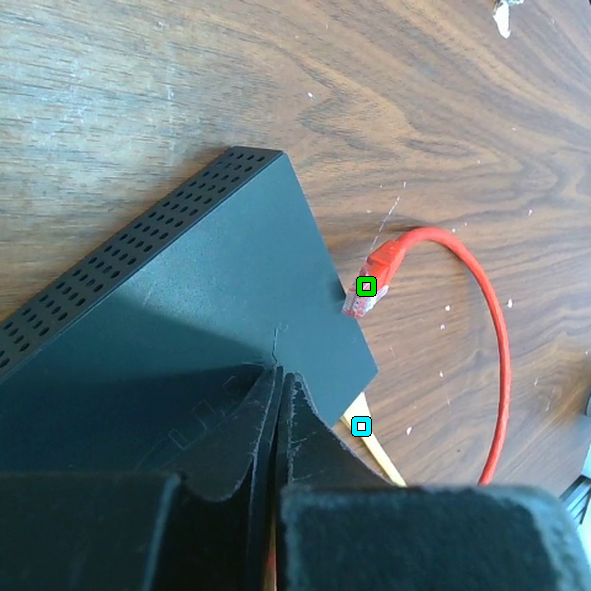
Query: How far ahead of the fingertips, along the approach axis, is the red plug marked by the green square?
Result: around 0.029 m
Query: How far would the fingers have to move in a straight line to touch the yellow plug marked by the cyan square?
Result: around 0.082 m
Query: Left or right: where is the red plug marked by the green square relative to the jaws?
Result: right
